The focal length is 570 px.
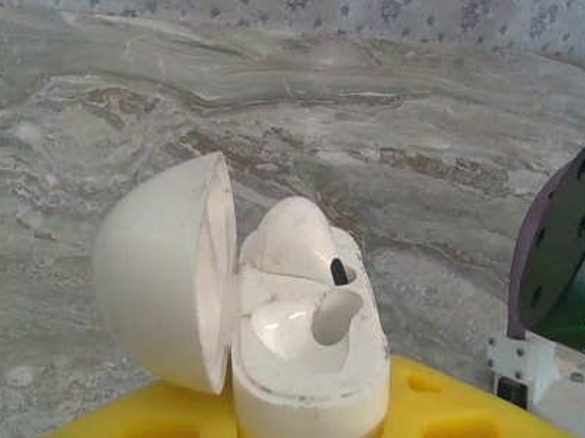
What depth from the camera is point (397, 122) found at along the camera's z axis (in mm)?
497

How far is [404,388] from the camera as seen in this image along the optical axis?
82mm

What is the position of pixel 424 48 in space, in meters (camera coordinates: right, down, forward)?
(0.148, -0.192, 0.621)

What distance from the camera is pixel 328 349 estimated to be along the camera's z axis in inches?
2.97

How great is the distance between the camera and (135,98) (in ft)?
1.356

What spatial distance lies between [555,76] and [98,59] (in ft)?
1.741

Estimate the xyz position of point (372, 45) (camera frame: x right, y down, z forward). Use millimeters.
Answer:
(86, -185, 589)

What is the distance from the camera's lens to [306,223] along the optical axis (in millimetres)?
90

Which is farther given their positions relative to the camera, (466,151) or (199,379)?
(466,151)

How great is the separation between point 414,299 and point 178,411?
0.967 feet

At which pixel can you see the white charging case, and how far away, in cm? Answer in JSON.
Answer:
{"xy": [306, 389], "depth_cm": 6.9}

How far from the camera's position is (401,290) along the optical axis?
35.7cm

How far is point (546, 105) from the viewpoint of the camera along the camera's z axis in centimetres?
61.7

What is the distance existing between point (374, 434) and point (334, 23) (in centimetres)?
57.5

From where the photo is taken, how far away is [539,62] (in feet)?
2.266

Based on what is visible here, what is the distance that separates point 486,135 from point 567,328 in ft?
1.408

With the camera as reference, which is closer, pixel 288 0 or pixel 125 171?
pixel 125 171

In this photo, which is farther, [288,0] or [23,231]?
[288,0]
